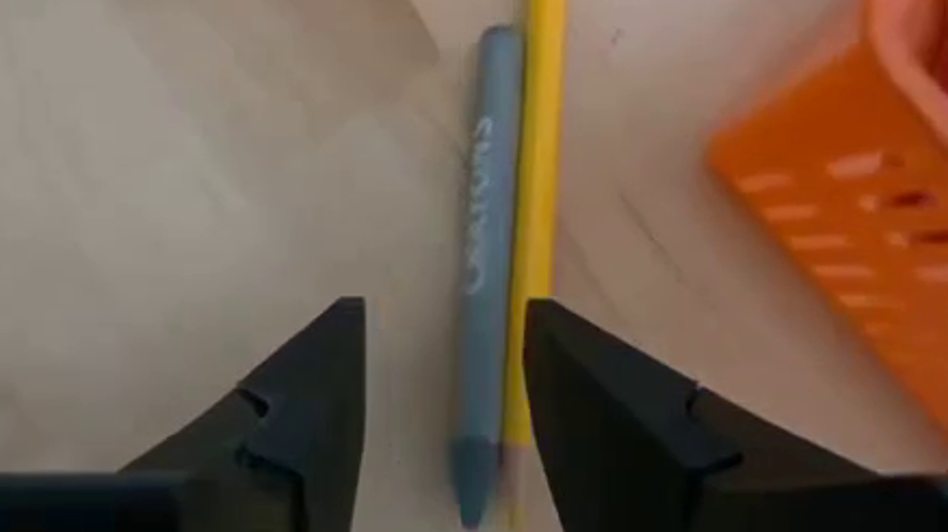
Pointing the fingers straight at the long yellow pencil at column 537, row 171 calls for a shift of 0.017 m to the right and 0.016 m up.
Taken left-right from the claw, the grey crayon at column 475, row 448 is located 0.004 m to the right.
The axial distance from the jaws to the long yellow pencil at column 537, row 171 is 0.027 m.
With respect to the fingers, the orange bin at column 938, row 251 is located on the right.
